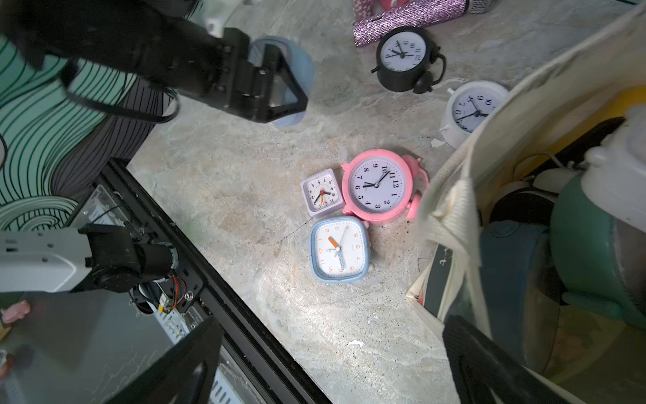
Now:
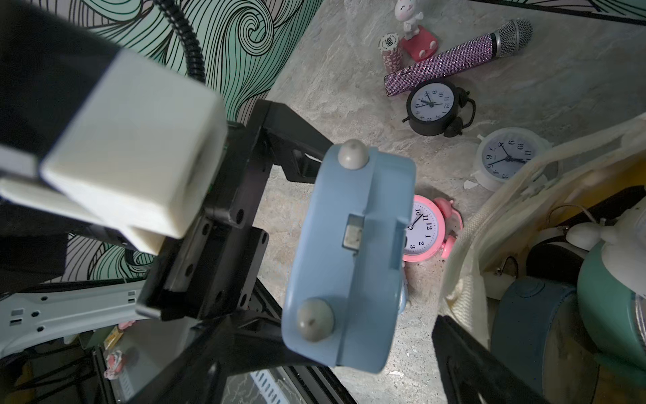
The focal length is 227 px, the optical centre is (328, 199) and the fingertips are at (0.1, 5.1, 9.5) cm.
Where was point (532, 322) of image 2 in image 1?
[511, 261]
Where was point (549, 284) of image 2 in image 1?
[524, 225]
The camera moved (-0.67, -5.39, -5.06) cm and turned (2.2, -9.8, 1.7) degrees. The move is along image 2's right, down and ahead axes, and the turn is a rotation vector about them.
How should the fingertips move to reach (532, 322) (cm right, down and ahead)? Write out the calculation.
Same point in image 1: (511, 261)
Lens distortion: small
With the camera's turn undone = (511, 261) rotated by (-2.2, 9.8, -1.7) degrees = (592, 276)
Parallax in x = 592 - 532 = 60 px
Pixels from centre = 592 - 328 = 264 px
Depth = (focal length × move right - pixels from centre × move ahead) / parallax = (227 × (-0.67) - 264 × (-5.06)) / 60 = (-152.09 - (-1335.84)) / 60 = 1183.75 / 60 = 19.7 cm
Right of the camera ≈ 17.7 cm
Down from the camera ≈ 9.9 cm
From the fingertips = (right, down, depth) - fingertips = (17.7, 9.9, 19.7) - (0.1, 5.1, 9.5) = (17.6, 4.8, 10.2) cm
Between the fingers? no
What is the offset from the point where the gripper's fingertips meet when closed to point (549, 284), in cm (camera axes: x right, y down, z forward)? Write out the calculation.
Same point in image 1: (524, 225)
Lens distortion: small
With the camera's turn undone = (524, 225) rotated by (-2.2, 9.8, -1.7) degrees = (607, 232)
Parallax in x = 607 - 549 = 58 px
Pixels from centre = 607 - 328 = 279 px
Depth = (focal length × move right - pixels from centre × move ahead) / parallax = (227 × (-0.67) - 279 × (-5.06)) / 58 = (-152.09 - (-1411.74)) / 58 = 1259.65 / 58 = 21.7 cm
Right of the camera ≈ 21.2 cm
Down from the camera ≈ 7.7 cm
From the fingertips = (right, down, depth) - fingertips = (21.2, 7.7, 21.7) - (0.1, 5.1, 9.5) = (21.1, 2.6, 12.2) cm
Between the fingers? no
